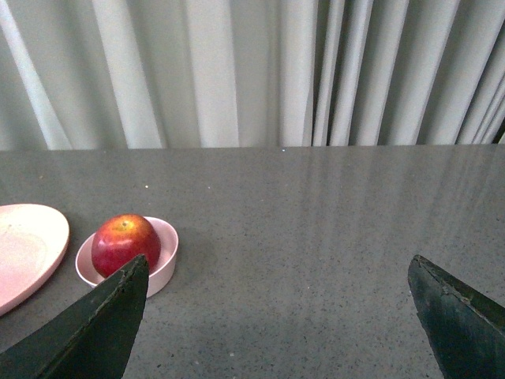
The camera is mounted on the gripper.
Operator: Looking at this photo, what's the depth of the apple at x=125, y=243? Reply in plain English.
Robot: 35 centimeters.
Operator: How far to the left or right of where the gripper is pointing is the apple at x=125, y=243? Reply in plain English.
Robot: I'd say 15 centimeters to the left.
